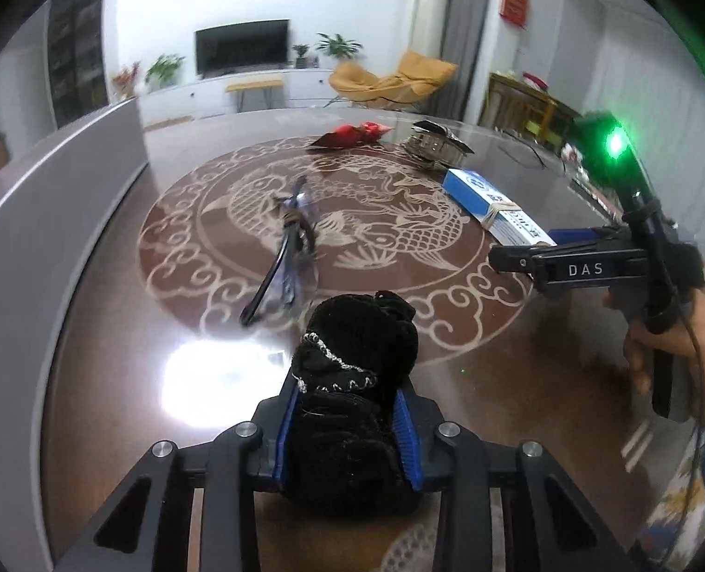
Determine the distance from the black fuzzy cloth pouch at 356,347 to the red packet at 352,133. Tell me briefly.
Around 311mm, point to point.

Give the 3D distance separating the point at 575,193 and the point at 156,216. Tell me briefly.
About 635mm apart.

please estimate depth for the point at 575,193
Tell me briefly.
Somewhere near 398mm.

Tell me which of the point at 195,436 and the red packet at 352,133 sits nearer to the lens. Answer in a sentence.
That would be the point at 195,436.

